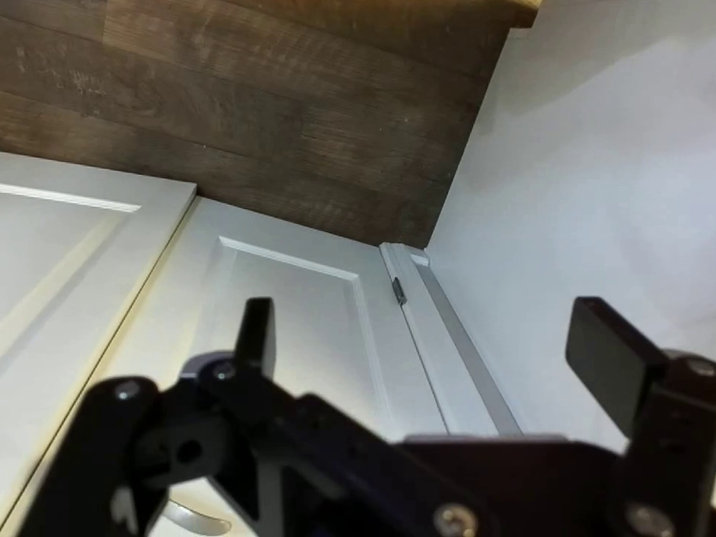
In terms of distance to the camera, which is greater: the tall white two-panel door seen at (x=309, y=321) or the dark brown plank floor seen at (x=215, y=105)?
dark brown plank floor
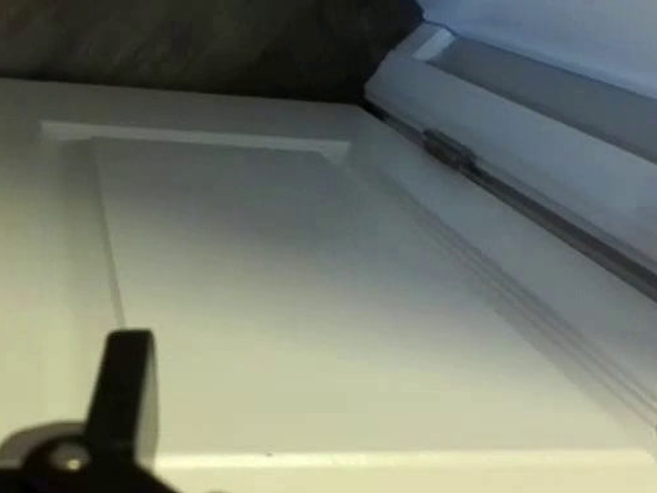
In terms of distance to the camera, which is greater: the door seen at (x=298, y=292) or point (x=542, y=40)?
point (x=542, y=40)
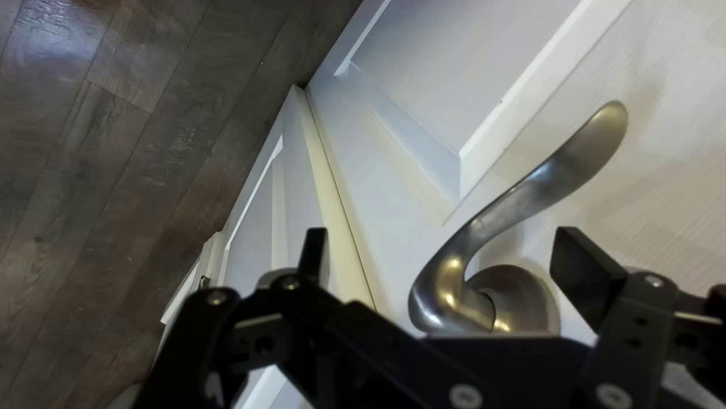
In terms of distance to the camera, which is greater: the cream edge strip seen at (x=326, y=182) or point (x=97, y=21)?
point (x=97, y=21)
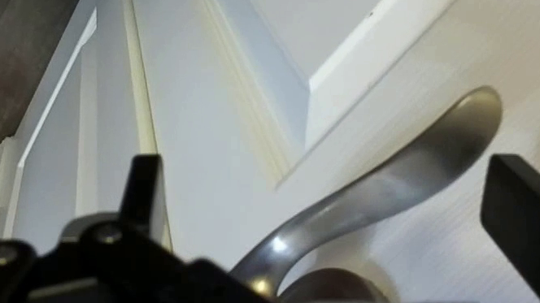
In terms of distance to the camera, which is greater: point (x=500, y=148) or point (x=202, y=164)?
point (x=202, y=164)
